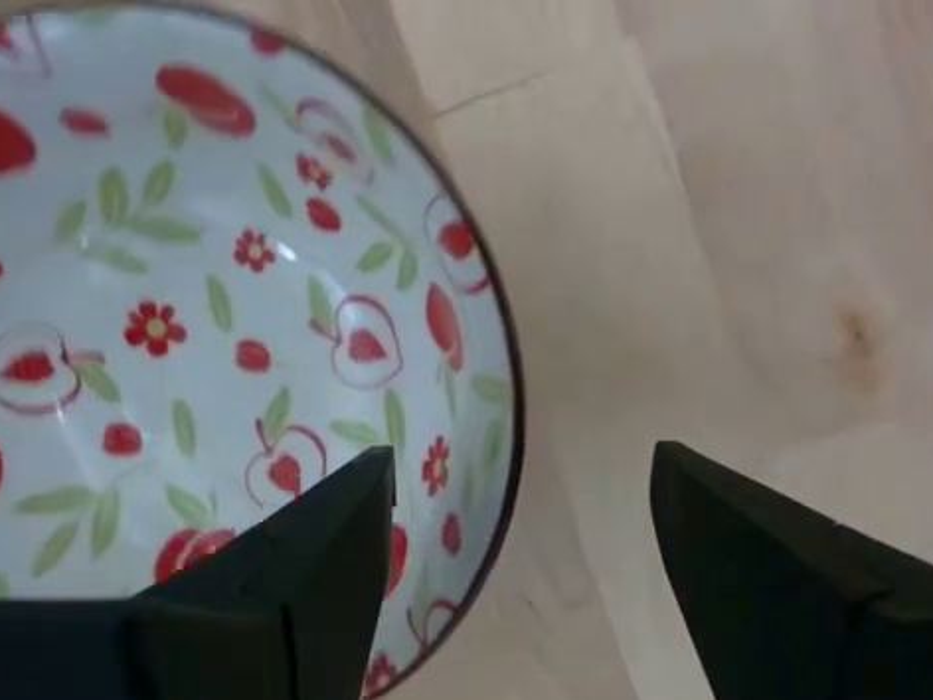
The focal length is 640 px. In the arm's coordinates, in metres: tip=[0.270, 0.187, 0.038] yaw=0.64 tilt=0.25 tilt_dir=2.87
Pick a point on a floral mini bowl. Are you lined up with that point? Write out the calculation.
Floral mini bowl: pixel (297, 295)
Going straight down, the gripper lands at: (522, 419)
Gap right in the image ≈ -0.047 m
Gap up in the image ≈ 0.027 m
Image right, in the arm's axes = (cos(yaw), sin(yaw)) = (cos(0.64), sin(0.64)) = (0.802, 0.597)
Image up, in the arm's axes = (-sin(yaw), cos(yaw)) = (-0.597, 0.802)
Move = gap right × image right + gap up × image up = -0.047 × (0.802, 0.597) + 0.027 × (-0.597, 0.802) = (-0.054, -0.006) m
Goal = tip + move = (0.270, 0.187) + (-0.054, -0.006) = (0.216, 0.181) m
Distance to move = √((-0.054)² + (-0.006)²) = 0.054 m
Lined up (within 0.02 m)? 0.054 ≥ 0.02, so no
